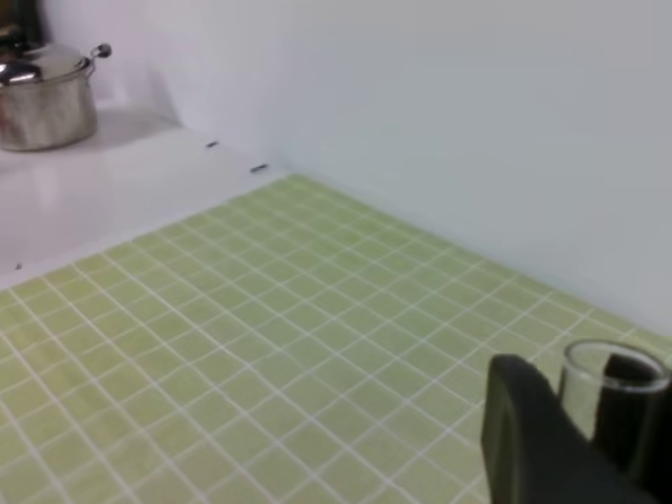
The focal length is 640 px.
For the log: distance between point (288, 480) and the steel pot at pixel (42, 99)? (Unit: m) Number only.
0.886
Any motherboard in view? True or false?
False
